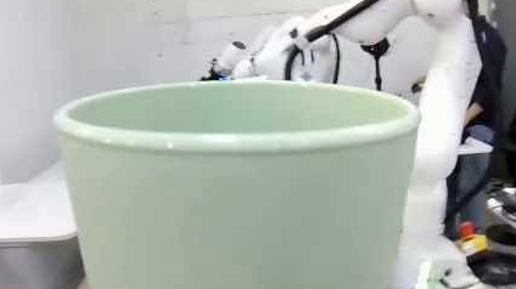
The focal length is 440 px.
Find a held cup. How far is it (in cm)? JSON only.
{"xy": [236, 254], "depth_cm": 6.7}
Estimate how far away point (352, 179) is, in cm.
6.5
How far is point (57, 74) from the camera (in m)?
3.14
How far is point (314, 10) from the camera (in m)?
3.37
